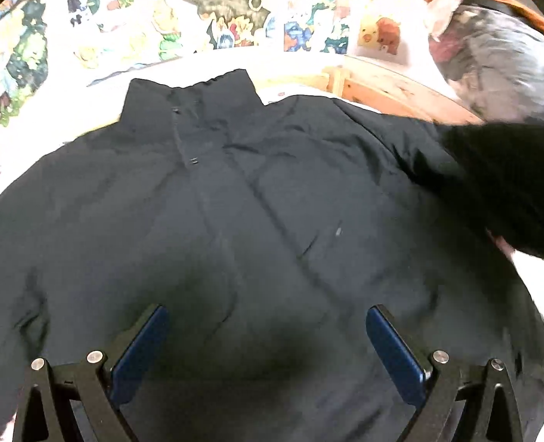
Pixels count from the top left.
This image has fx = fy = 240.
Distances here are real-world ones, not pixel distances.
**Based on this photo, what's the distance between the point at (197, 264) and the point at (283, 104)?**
Approximately 297 millimetres.

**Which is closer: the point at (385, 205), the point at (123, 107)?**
The point at (385, 205).

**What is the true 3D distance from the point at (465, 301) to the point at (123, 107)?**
Approximately 504 millimetres.

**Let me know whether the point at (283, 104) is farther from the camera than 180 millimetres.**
Yes.

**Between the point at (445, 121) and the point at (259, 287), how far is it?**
Approximately 576 millimetres.

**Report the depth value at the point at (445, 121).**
Approximately 424 millimetres.

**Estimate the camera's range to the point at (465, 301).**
Approximately 164 millimetres.

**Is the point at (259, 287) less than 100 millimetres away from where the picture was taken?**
No.

